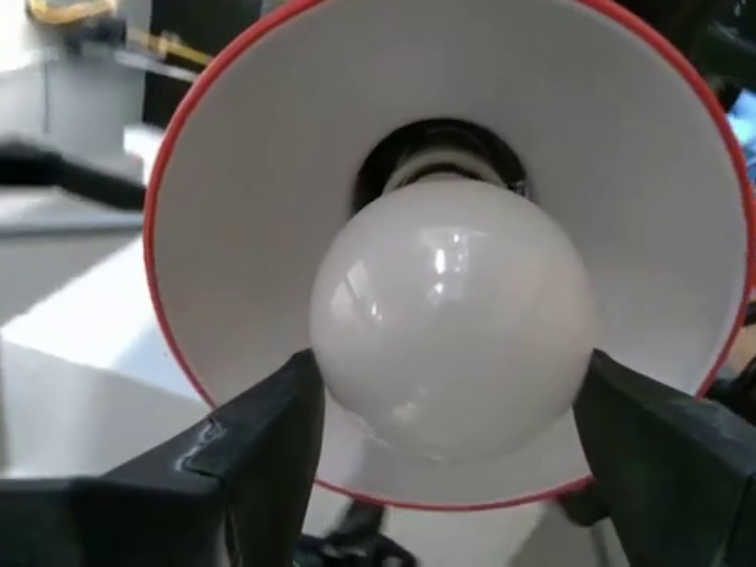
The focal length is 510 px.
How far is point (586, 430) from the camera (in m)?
0.096
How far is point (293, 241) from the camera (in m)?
0.139
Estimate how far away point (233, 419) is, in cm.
7.3
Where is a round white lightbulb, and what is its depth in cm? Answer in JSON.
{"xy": [449, 347], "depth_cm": 9.1}
